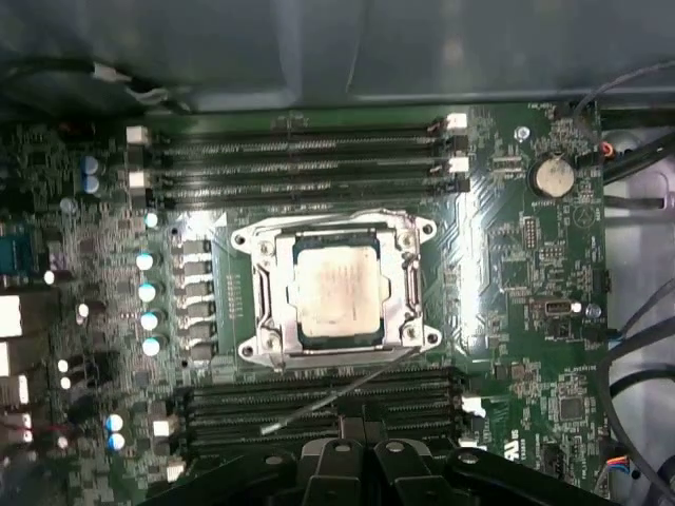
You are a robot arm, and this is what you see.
Which one is less deep in the scene, the spot at pixel 658,135 or the spot at pixel 262,270? Answer: The spot at pixel 262,270 is nearer the lens.
Give an estimate of the distance between the spot at pixel 79,202 and the socket at 271,288. Answer: Around 104 mm.
Length of the straight line joining the spot at pixel 262,270 and the spot at pixel 43,326? Answer: 104 mm or so.
From this vantage point, how far off is the spot at pixel 63,435? Answer: Depth: 197 mm.
